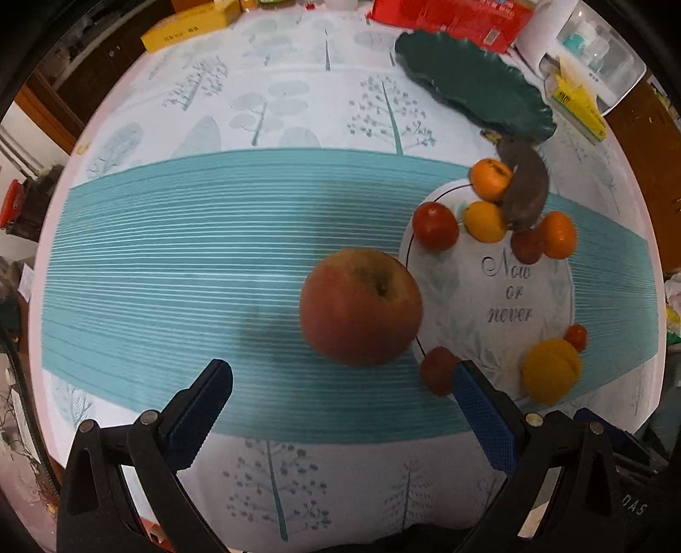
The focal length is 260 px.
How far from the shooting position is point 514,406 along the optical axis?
0.224 ft

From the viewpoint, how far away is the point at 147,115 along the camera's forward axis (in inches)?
8.00

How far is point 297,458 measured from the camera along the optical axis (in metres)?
0.156

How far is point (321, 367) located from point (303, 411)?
34 millimetres

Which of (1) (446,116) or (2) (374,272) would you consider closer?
(2) (374,272)

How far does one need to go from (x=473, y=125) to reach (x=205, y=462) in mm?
407

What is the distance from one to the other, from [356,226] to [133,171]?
238 mm

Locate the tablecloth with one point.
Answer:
(170, 264)

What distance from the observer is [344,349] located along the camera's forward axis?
12.7 centimetres

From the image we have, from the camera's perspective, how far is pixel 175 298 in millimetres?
170

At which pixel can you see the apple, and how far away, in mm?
(361,306), 121 mm

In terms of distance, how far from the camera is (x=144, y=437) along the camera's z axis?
0.053 meters

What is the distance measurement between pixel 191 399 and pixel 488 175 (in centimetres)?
24.1

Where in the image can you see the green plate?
[473,81]

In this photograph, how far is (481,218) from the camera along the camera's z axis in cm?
17.1

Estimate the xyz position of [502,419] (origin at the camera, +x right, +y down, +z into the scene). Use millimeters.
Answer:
(53, 42, 64)

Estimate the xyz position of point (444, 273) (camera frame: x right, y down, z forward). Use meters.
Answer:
(0.080, -0.011, 0.185)

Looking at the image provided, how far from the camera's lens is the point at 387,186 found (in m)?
0.196

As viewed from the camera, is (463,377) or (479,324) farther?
(479,324)
